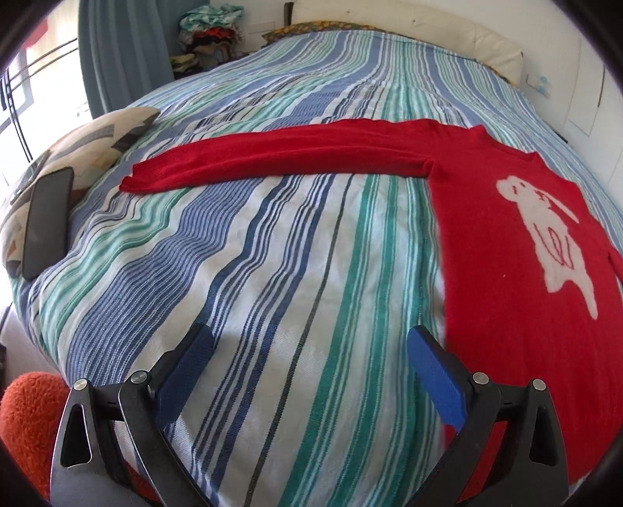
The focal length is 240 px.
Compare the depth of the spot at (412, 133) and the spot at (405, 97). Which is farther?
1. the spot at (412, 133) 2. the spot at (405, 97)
2.
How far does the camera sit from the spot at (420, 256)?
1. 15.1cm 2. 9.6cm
1.
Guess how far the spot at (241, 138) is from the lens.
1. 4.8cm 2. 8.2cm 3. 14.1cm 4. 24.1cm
4.
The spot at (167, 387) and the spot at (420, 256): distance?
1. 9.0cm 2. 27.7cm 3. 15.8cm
3.
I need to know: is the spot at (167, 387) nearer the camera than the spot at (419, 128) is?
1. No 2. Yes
2.
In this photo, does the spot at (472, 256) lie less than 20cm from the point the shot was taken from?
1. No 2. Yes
2.
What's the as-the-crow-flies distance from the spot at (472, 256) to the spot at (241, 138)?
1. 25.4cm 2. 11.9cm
1.
